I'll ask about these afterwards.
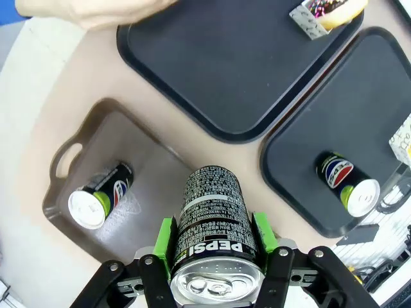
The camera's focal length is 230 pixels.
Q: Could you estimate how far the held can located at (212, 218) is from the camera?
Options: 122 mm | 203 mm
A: 122 mm
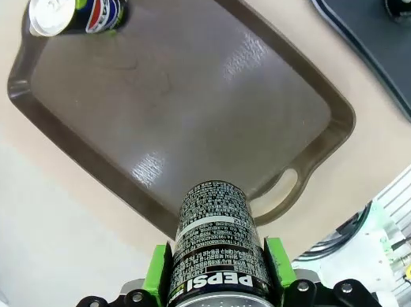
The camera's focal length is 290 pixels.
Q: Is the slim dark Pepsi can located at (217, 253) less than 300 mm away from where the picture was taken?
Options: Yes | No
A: Yes
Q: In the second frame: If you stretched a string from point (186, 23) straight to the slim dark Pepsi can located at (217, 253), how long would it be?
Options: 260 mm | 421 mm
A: 260 mm
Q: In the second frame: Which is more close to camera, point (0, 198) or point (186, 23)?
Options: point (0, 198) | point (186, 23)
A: point (186, 23)
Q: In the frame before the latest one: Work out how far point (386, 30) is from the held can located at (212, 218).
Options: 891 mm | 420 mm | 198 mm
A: 420 mm
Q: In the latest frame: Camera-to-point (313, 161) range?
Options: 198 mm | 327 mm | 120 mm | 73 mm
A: 327 mm
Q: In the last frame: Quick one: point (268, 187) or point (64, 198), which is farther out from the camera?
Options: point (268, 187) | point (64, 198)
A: point (64, 198)
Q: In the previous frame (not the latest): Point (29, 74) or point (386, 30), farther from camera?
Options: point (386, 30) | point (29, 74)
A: point (29, 74)
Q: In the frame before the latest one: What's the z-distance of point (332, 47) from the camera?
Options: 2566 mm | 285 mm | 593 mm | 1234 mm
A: 285 mm
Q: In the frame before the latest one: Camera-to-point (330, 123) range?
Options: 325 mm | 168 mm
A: 325 mm
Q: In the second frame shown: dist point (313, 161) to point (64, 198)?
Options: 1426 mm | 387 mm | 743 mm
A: 387 mm
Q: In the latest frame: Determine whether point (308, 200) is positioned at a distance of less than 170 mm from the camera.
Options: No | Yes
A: No
